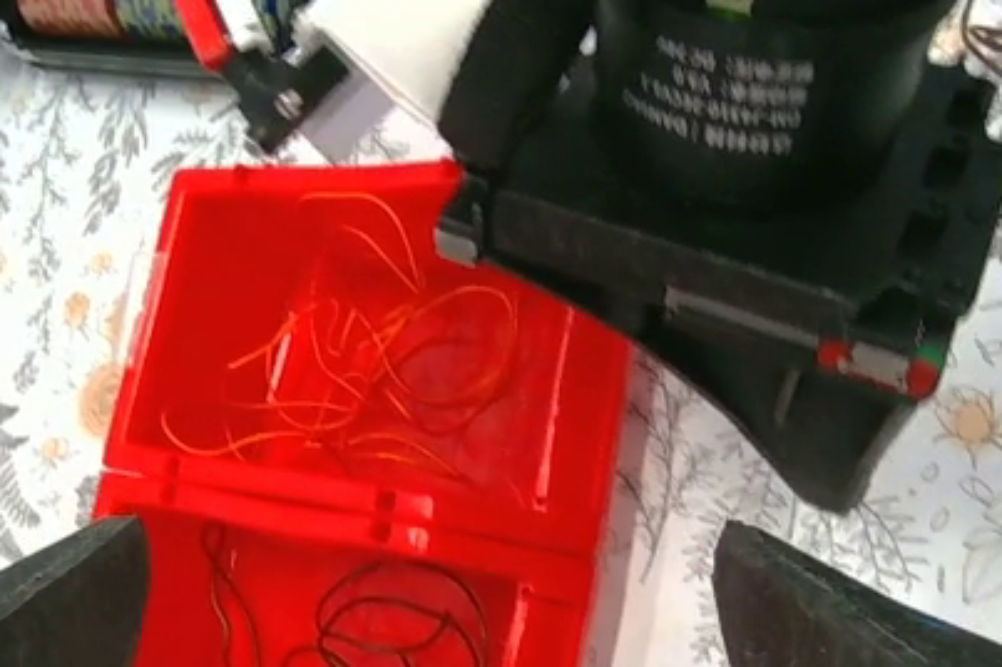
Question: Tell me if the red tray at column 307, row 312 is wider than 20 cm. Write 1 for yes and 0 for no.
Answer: 0

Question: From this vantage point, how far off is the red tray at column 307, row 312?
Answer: 43.1 cm

